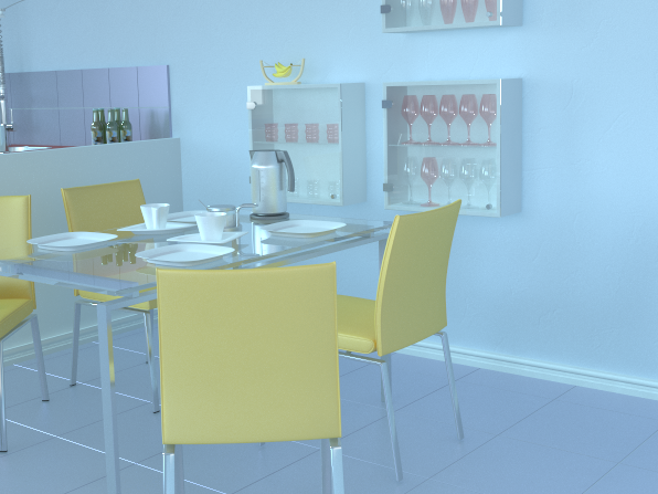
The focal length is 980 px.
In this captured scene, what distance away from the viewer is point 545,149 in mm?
3304

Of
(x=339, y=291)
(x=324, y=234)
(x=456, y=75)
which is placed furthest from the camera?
(x=339, y=291)

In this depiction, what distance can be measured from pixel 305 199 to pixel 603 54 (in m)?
1.20

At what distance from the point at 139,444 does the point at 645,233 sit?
1.69 meters

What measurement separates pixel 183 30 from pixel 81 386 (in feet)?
5.42

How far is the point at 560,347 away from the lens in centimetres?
338

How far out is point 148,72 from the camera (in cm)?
434

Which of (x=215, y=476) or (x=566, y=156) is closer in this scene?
(x=215, y=476)

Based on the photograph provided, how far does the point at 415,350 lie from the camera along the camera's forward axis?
146 inches

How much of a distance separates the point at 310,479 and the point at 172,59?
229 cm

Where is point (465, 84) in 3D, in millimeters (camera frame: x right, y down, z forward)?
(447, -536, 3262)

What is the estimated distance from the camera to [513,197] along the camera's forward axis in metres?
3.33

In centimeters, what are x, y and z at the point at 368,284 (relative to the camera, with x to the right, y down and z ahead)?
(15, 14, 382)

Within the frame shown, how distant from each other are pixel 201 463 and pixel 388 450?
0.53 metres

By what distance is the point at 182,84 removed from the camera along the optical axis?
4.25 metres

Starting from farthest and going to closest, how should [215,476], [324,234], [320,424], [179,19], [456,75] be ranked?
1. [179,19]
2. [456,75]
3. [324,234]
4. [215,476]
5. [320,424]

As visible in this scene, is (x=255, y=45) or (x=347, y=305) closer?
(x=347, y=305)

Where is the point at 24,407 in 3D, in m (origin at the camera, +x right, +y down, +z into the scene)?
(-1.01, 0.53, 3.19)

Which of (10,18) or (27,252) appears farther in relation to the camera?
(10,18)

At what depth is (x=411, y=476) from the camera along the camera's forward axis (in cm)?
262

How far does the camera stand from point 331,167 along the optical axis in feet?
11.9

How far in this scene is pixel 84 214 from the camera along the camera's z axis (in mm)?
3332

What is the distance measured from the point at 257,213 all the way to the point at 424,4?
90 centimetres
